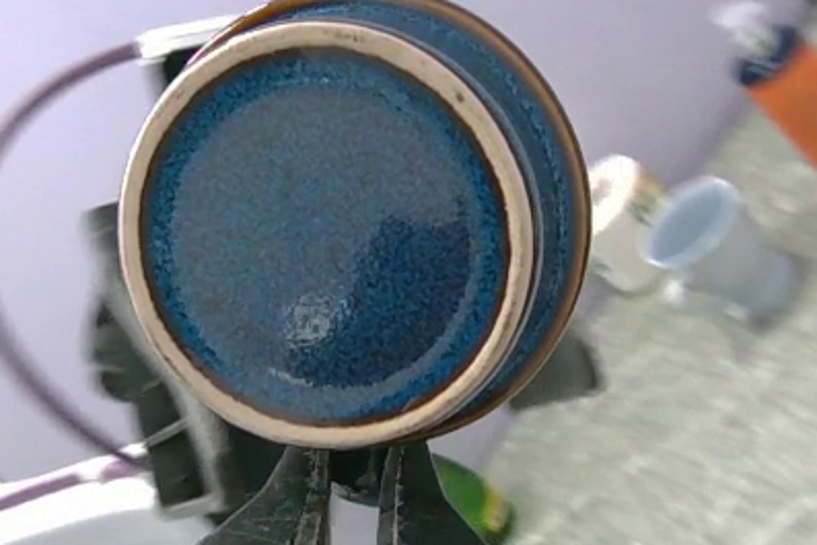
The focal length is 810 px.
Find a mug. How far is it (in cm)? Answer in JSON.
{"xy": [357, 202], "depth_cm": 9.8}
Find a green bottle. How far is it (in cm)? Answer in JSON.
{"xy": [480, 498], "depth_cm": 75.3}
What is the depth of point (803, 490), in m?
0.54
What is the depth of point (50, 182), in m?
0.71
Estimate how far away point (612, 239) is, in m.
0.76
